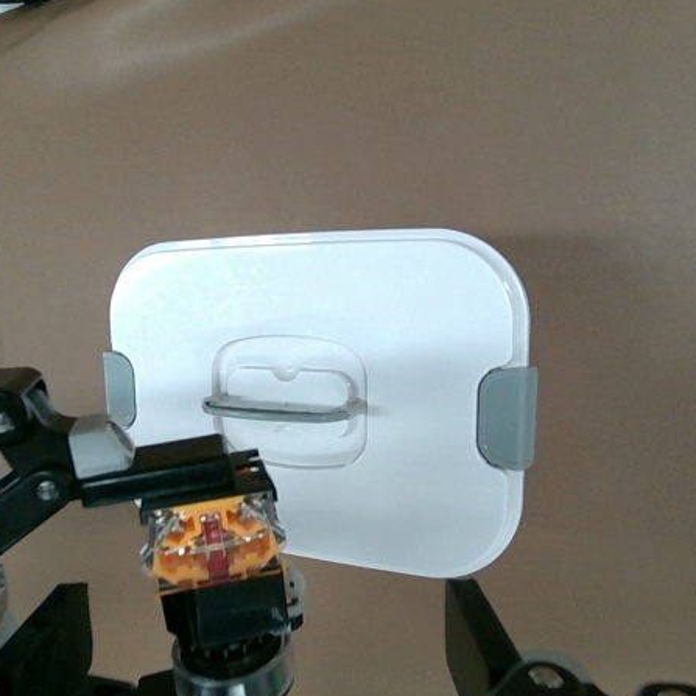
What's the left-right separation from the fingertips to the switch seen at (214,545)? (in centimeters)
2.7 centimeters to the left
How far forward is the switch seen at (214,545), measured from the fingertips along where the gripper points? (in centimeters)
8.1 centimeters
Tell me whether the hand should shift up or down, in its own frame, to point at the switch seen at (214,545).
down
